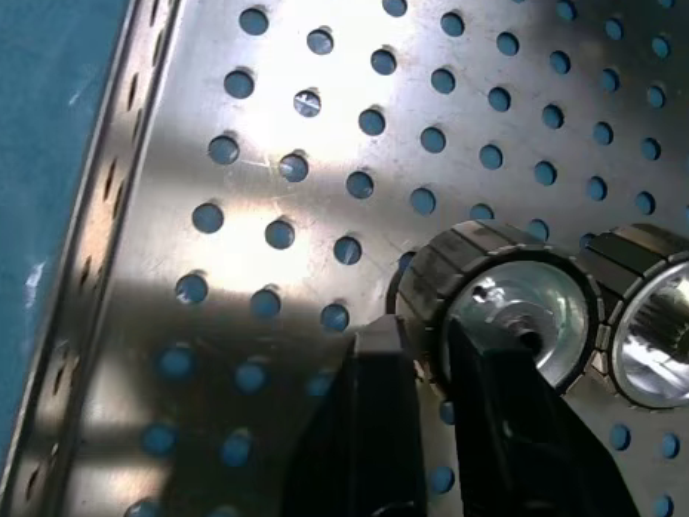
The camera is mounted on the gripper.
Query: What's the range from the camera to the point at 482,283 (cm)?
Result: Approx. 11.0cm
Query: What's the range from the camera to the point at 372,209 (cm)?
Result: Approx. 12.6cm
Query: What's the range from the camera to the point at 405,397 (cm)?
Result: Approx. 7.5cm
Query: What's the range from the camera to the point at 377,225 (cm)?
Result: Approx. 12.6cm
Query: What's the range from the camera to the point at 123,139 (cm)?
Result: Approx. 11.4cm
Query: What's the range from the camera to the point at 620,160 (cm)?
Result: Approx. 14.5cm
